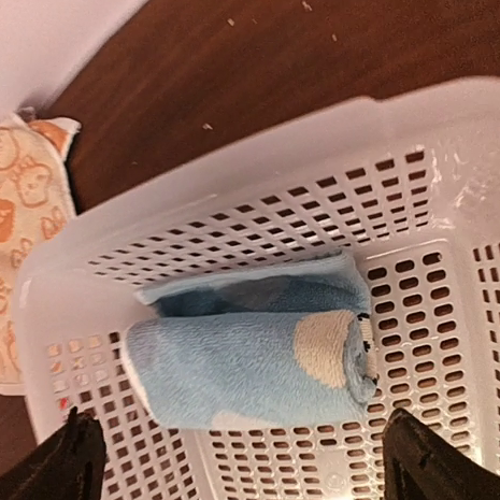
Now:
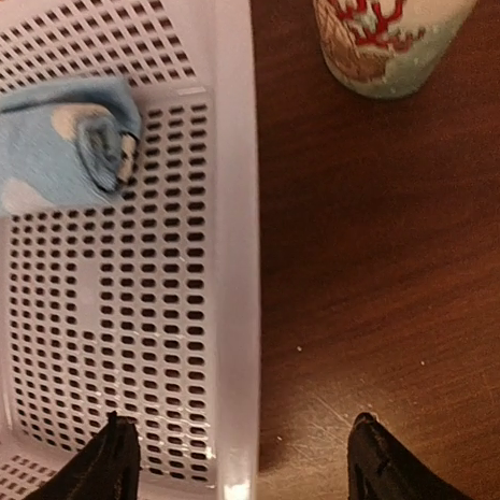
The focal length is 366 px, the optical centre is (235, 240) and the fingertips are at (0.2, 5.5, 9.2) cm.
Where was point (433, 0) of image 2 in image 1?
out of view
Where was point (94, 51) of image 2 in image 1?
[302, 230]
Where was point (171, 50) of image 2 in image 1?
[411, 210]
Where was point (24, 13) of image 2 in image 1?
[196, 213]
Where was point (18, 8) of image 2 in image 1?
[187, 208]
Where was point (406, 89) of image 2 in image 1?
out of view
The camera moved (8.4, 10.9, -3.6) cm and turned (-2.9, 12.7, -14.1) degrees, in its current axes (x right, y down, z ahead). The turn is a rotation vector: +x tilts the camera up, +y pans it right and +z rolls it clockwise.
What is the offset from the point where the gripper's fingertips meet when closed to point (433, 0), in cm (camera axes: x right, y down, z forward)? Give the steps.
In image 1: out of view, so can't triangulate
Estimated depth ≈ 10.3 cm
Right of the camera ≈ 7.5 cm
Down from the camera ≈ -9.1 cm
Offset = (right, down, depth) - fingertips = (7.5, -9.1, 10.3) - (0.2, 5.5, 9.2) = (7.3, -14.6, 1.1) cm
If I closed now, would that point be between the fingertips? no
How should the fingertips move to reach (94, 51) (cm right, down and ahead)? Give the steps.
In image 1: (302, 230)
Lens distortion: too large to triangulate
Estimated depth ≈ 19.4 cm
Right of the camera ≈ -8.8 cm
Down from the camera ≈ -11.8 cm
Offset = (right, down, depth) - fingertips = (-8.8, -11.8, 19.4) - (0.2, 5.5, 9.2) = (-9.0, -17.3, 10.2) cm
If I closed now, would that point be between the fingertips? no
